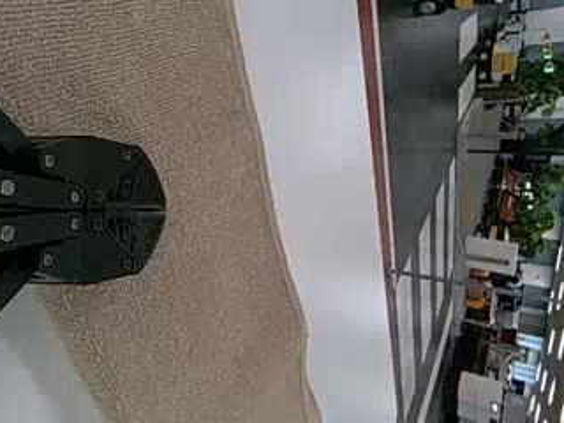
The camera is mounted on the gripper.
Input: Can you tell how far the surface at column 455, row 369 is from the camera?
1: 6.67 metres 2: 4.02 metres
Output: 1
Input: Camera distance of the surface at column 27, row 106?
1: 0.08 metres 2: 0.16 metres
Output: 2
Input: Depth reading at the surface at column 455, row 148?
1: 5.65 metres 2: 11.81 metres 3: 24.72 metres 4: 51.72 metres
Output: 1
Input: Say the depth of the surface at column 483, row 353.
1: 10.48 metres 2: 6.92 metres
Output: 2
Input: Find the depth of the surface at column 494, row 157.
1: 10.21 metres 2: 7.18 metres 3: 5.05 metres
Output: 2
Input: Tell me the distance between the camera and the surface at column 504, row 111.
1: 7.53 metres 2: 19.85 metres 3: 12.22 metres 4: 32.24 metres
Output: 1
